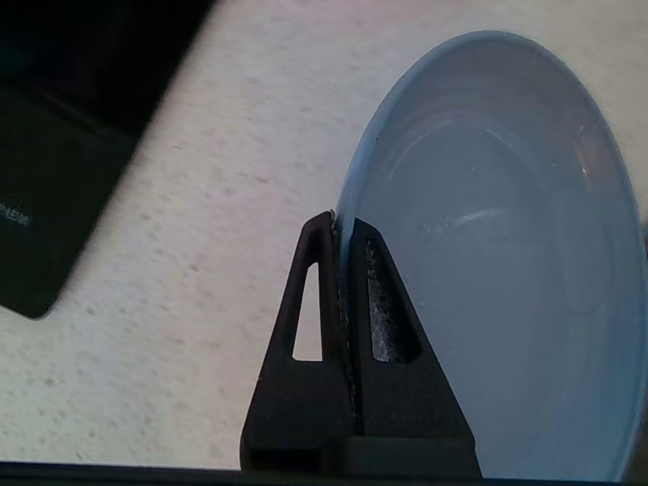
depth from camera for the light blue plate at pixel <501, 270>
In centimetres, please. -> 20.6
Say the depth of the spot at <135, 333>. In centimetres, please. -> 21.7
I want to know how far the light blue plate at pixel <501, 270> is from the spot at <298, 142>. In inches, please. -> 4.7
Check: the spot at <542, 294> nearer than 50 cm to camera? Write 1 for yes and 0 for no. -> 1
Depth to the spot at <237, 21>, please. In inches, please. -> 8.7
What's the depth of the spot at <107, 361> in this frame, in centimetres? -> 21.5
